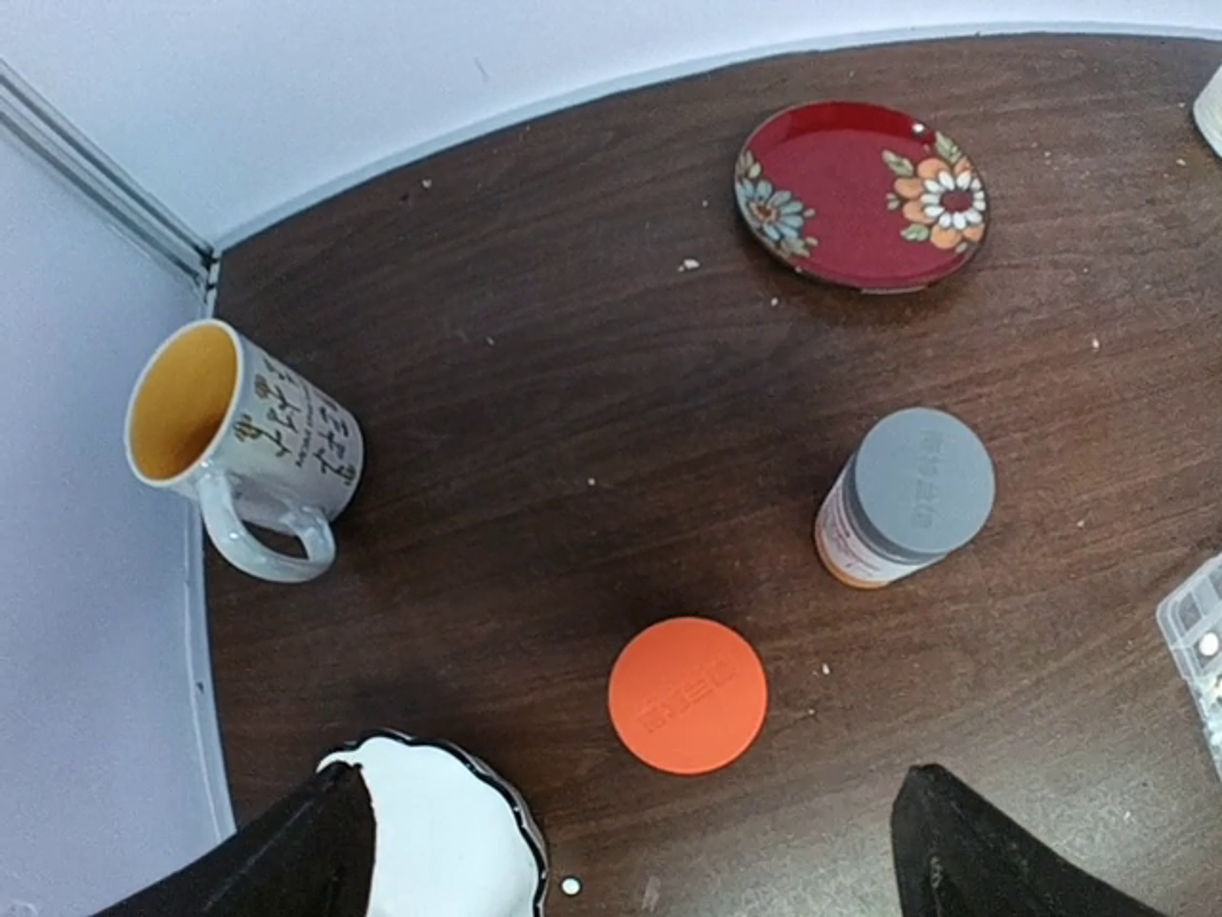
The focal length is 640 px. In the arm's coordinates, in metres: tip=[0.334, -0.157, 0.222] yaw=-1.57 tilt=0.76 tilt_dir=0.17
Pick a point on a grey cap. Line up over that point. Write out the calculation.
Grey cap: at (923, 469)
Going straight down, the gripper lands at: (687, 748)
Gap right in the picture: about 0.083 m
Gap up in the picture: about 0.089 m
Picture right, in the arm's axes = (cos(yaw), sin(yaw)) = (cos(-1.57), sin(-1.57)) = (0.001, -1.000)
Picture up, in the arm's axes = (-sin(yaw), cos(yaw)) = (1.000, 0.001)
Move = gap right * picture right + gap up * picture up = 0.083 * (0.001, -1.000) + 0.089 * (1.000, 0.001) = (0.089, -0.083) m
Target = tip + move = (0.334, -0.157) + (0.089, -0.083) = (0.423, -0.240) m
Length of the move = sqrt(0.089^2 + (-0.083)^2) = 0.122 m
Already lined up (within 0.02 m)? 0.122 >= 0.02, so no
